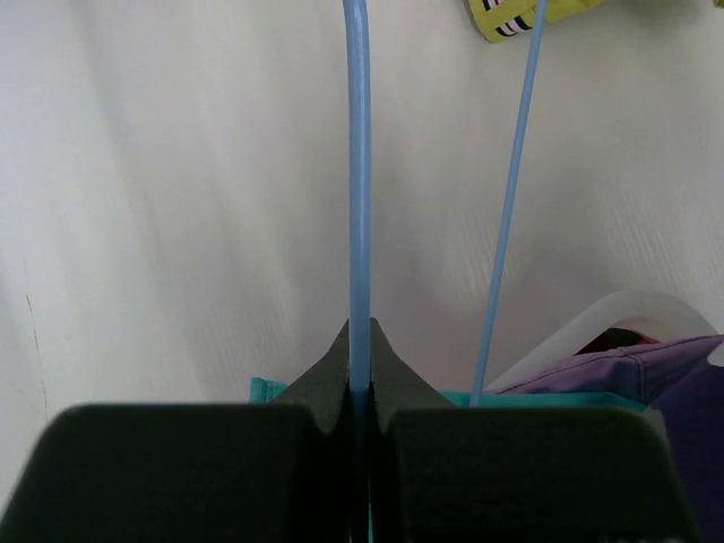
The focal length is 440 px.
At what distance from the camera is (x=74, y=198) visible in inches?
12.43

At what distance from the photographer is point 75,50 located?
1.034 ft

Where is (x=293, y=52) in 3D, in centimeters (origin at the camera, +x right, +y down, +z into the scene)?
(-5.1, -15.8, 31.2)

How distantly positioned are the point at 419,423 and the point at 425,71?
319 millimetres

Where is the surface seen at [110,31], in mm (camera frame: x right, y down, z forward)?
(-184, -175, 314)

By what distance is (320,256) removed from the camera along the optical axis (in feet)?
1.03

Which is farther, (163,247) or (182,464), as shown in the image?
(163,247)

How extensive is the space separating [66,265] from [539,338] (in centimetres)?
34.3

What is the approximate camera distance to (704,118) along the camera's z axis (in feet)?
1.01

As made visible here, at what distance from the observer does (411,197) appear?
0.31m

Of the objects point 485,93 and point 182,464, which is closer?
point 182,464

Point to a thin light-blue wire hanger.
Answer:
[359, 204]

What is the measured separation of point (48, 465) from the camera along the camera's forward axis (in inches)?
1.25

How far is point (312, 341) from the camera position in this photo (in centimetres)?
31.4

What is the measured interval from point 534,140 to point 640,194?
0.08 m

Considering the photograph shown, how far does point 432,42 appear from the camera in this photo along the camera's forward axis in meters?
0.31

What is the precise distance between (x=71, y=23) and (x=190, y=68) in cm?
9.3
